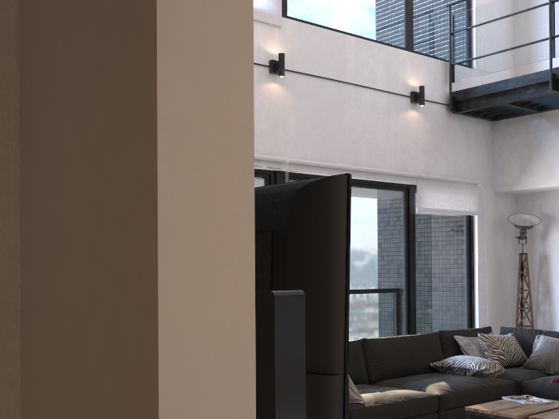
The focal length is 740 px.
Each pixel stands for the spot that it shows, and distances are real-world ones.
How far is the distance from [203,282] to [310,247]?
4.33 feet

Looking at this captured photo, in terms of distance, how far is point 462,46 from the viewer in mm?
7355

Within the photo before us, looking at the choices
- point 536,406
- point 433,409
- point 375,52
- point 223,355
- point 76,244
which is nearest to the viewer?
point 223,355

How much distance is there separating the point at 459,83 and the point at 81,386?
23.4 ft

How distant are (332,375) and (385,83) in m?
5.17

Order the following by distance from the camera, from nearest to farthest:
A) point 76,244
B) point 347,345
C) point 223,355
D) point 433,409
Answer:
1. point 223,355
2. point 76,244
3. point 347,345
4. point 433,409

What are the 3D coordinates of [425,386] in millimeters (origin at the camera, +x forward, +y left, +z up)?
(5467, -1092, -1322)

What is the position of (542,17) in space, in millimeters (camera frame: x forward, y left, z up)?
(6691, -2333, 1691)

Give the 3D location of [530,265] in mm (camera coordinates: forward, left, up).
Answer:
(7901, -2687, -604)

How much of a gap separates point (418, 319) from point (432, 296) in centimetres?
30

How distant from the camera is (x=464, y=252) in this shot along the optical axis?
25.0 ft

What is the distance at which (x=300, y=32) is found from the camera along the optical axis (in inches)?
246

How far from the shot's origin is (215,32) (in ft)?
2.74

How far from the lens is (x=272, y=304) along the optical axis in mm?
1338

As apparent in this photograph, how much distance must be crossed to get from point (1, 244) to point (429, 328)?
21.3ft

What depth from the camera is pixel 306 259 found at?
212 cm

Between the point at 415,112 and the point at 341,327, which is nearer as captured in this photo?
the point at 341,327

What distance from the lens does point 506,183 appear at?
7.73 metres

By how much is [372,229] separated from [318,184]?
471 cm

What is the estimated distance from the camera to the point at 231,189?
83 cm

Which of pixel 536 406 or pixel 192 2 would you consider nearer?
pixel 192 2

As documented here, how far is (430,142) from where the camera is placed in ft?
23.7

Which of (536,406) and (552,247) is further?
(552,247)
